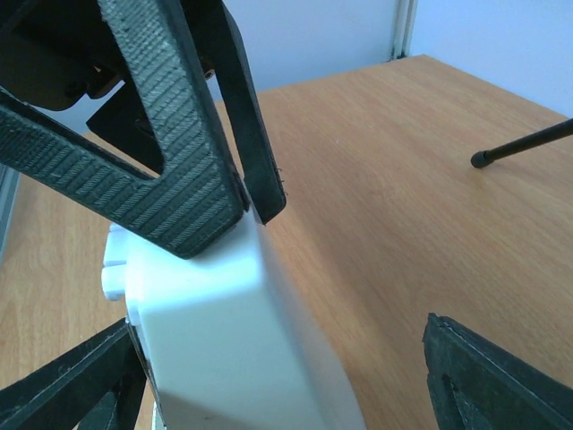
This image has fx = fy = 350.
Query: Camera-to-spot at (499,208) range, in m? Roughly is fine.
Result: approximately 0.35 m
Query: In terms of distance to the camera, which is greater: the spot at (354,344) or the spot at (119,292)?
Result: the spot at (354,344)
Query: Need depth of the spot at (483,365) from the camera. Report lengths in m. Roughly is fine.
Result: approximately 0.07 m
